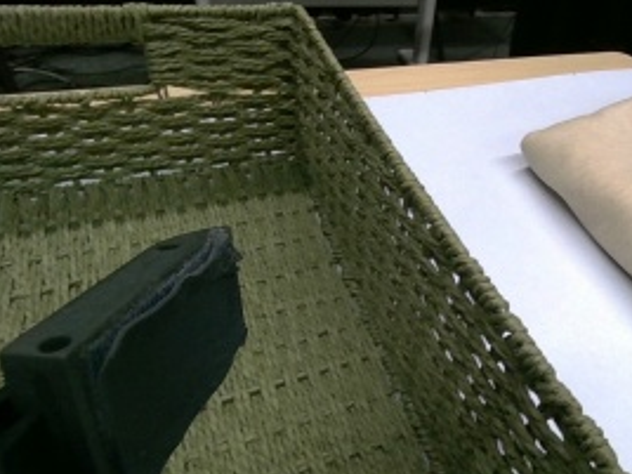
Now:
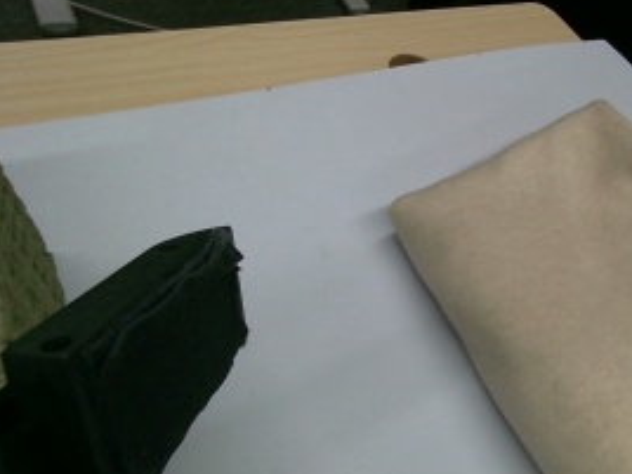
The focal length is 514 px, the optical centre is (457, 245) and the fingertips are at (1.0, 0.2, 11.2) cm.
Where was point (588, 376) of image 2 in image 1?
out of view
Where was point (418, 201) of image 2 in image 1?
[542, 133]
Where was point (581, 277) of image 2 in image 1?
out of view
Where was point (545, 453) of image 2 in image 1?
out of view
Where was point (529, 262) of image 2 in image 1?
[631, 162]
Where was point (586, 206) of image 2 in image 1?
out of view
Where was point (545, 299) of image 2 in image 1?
out of view
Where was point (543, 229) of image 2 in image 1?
out of view
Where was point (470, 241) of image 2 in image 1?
[585, 150]
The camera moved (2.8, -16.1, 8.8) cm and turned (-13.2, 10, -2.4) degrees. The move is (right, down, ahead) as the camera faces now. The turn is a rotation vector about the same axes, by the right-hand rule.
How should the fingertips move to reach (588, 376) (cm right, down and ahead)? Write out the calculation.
In image 1: out of view, so can't triangulate
Depth by eye: about 26.0 cm
Right of the camera = (x - centre x) * depth / focal length = (588 - 457) * 26.0 / 514 = 6.6 cm
Down from the camera = (y - centre y) * depth / focal length = (376 - 245) * 26.0 / 514 = 6.6 cm
From the fingertips = (right, down, depth) - fingertips = (6.6, 6.6, 26.0) - (1.0, 0.2, 11.2) = (5.6, 6.4, 14.8) cm
Would the fingertips close on that exact spot? no
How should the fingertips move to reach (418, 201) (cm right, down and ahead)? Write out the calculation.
In image 1: (542, 133)
Lens distortion: small
Corrected for the turn = (542, 133) rotated by (13.2, -10, 2.4) degrees = (462, 5)
Parallax in y = 5 - 201 = -196 px
Pixels from centre = 5 - 245 = -240 px
Depth = (focal length * move down - pixels from centre * move ahead) / parallax = (514 * (-16.1) - (-240) * 8.8) / (-196) = (-8275.4 - (-2112)) / (-196) = -6163.4 / (-196) = 31.4 cm
Right of the camera = (x - centre x) * depth / focal length = (418 - 457) * 31.4 / 514 = -2.4 cm
Down from the camera = (y - centre y) * depth / focal length = (201 - 245) * 31.4 / 514 = -2.7 cm
From the fingertips = (right, down, depth) - fingertips = (-2.4, -2.7, 31.4) - (1.0, 0.2, 11.2) = (-3.4, -2.9, 20.2) cm
Would the fingertips close on that exact spot? no
